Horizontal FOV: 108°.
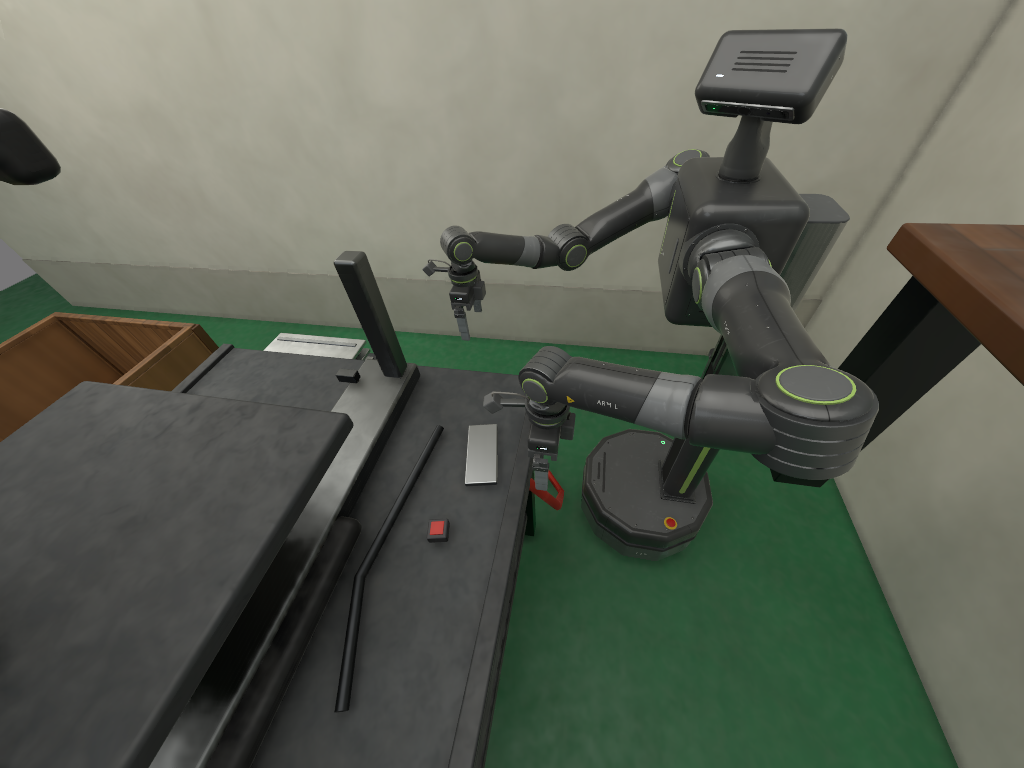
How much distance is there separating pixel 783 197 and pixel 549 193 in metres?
1.42

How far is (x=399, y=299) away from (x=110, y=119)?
176.2 centimetres

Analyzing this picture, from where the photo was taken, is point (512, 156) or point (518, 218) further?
point (518, 218)

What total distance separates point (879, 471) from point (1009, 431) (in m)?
0.49

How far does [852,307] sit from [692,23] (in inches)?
55.71

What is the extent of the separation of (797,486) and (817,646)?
67.1cm

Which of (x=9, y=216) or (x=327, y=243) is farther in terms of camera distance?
(x=9, y=216)

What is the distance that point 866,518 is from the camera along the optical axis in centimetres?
155.2

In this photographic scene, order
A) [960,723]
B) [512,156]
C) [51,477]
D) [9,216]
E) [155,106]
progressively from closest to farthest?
[51,477] → [960,723] → [512,156] → [155,106] → [9,216]

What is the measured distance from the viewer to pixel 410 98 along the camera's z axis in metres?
1.69

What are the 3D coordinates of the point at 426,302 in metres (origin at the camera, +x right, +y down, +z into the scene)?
(-0.586, -0.558, 2.528)

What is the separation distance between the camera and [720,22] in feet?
4.38

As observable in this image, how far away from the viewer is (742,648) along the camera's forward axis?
1347 millimetres

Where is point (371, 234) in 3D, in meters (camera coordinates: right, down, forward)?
(-0.853, -0.908, 2.241)

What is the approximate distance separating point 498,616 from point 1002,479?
151.5 cm

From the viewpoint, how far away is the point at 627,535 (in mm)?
1421

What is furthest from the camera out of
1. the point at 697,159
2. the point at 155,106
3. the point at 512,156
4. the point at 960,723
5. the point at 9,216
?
the point at 9,216

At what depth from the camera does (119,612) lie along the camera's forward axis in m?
0.47

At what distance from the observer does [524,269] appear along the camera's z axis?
7.255 ft

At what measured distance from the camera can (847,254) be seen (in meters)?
1.81

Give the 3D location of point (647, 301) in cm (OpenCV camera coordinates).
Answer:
(80.6, -49.1, 219.5)

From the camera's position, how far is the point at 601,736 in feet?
3.98

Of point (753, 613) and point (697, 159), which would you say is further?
point (753, 613)
